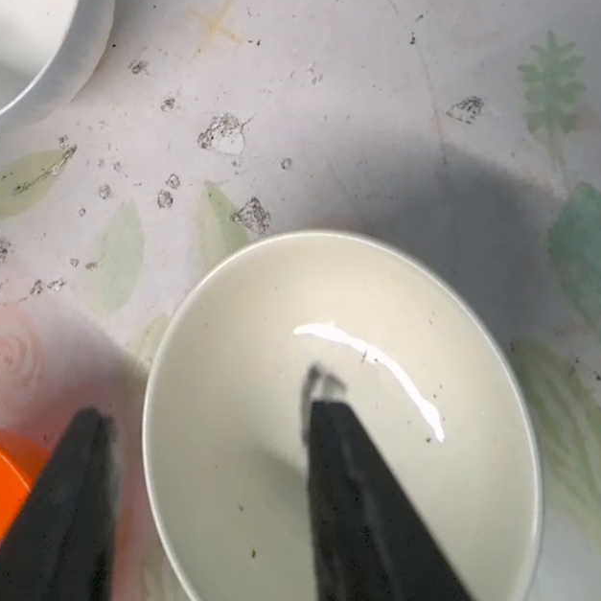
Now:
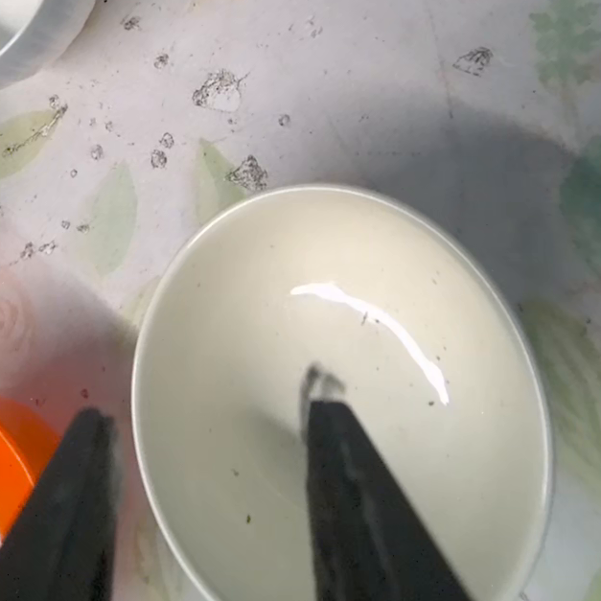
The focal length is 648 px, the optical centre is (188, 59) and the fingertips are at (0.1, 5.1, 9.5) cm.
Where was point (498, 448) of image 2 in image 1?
[491, 482]
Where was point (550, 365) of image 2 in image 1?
[541, 403]
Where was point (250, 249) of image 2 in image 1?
[255, 291]
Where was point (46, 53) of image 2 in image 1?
[58, 97]
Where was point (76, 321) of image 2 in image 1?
[84, 358]
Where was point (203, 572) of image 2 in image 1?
out of view
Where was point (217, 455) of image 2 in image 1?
[223, 491]
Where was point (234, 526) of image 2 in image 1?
[240, 560]
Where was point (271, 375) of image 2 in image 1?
[275, 412]
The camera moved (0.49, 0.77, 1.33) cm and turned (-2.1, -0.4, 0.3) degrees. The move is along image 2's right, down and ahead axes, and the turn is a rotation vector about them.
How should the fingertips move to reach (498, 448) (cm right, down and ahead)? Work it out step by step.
In image 1: (491, 482)
Lens distortion: small
Without the rotation = (491, 482) rotated by (2.1, 0.4, -0.3) degrees = (492, 449)
Parallax in x = 492 - 498 = -6 px, too small to triangulate
Estimated depth ≈ 18.3 cm
Right of the camera ≈ 8.7 cm
Down from the camera ≈ 10.2 cm
From the fingertips = (right, down, depth) - fingertips = (8.7, 10.2, 18.3) - (0.1, 5.1, 9.5) = (8.6, 5.1, 8.8) cm
Would the fingertips close on that exact spot? no
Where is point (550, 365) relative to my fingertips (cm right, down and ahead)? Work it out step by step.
In image 1: (541, 403)
Lens distortion: small
Without the rotation = (541, 403) rotated by (2.1, 0.4, -0.3) degrees = (542, 373)
Parallax in x = 542 - 550 = -8 px, too small to triangulate
Estimated depth ≈ 21.2 cm
Right of the camera ≈ 11.8 cm
Down from the camera ≈ 9.3 cm
From the fingertips = (right, down, depth) - fingertips = (11.8, 9.3, 21.2) - (0.1, 5.1, 9.5) = (11.7, 4.2, 11.7) cm
Would the fingertips close on that exact spot? no
